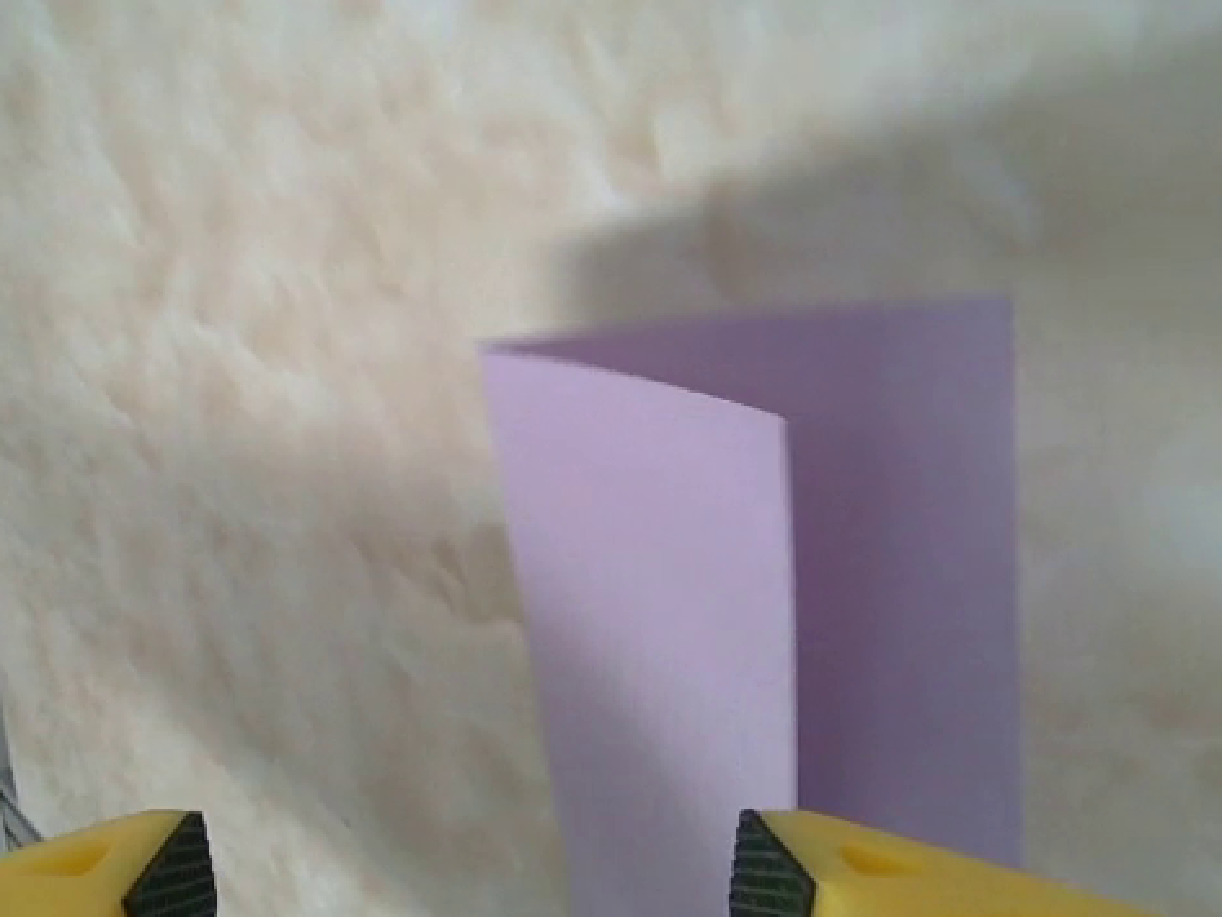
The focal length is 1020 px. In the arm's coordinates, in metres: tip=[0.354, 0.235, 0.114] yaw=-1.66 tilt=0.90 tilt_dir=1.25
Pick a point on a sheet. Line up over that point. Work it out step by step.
Sheet: at (882, 569)
Where the gripper would land: (993, 589)
Gap right in the image ≈ -0.019 m
Gap up in the image ≈ -0.003 m
Image right, in the arm's axes = (cos(yaw), sin(yaw)) = (cos(-1.66), sin(-1.66)) = (-0.089, -0.996)
Image up, in the arm's axes = (-sin(yaw), cos(yaw)) = (0.996, -0.089)
Move = gap right * image right + gap up * image up = -0.019 * (-0.089, -0.996) + (-0.003) * (0.996, -0.089) = (-0.001, 0.019) m
Target = tip + move = (0.354, 0.235) + (-0.001, 0.019) = (0.353, 0.254) m
Distance to move = sqrt((-0.001)^2 + 0.019^2) = 0.019 m
Lined up before moving (within 0.02 m)? 0.019 < 0.02, so yes
